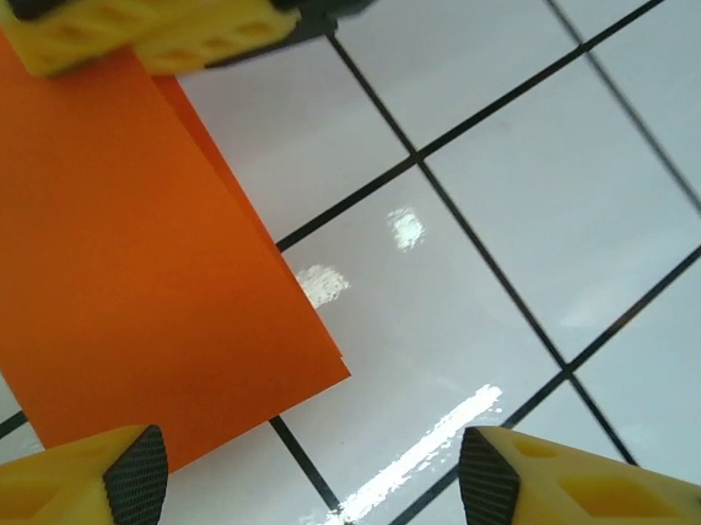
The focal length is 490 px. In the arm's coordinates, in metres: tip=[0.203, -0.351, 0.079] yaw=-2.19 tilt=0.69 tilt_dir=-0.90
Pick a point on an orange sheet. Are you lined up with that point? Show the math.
Orange sheet: pixel (127, 296)
Going straight down, the gripper lands at: (264, 414)
Gap right in the image ≈ -0.042 m
Gap up in the image ≈ 0.034 m
Image right, in the arm's axes = (cos(yaw), sin(yaw)) = (cos(-2.19), sin(-2.19)) = (-0.580, -0.814)
Image up, in the arm's axes = (-sin(yaw), cos(yaw)) = (0.814, -0.580)
Move = gap right × image right + gap up × image up = -0.042 × (-0.580, -0.814) + 0.034 × (0.814, -0.580) = (0.052, 0.014) m
Goal = tip + move = (0.203, -0.351) + (0.052, 0.014) = (0.255, -0.337) m
Distance to move = √(0.052² + 0.014²) = 0.054 m
Lined up (within 0.02 m)? 0.054 ≥ 0.02, so no
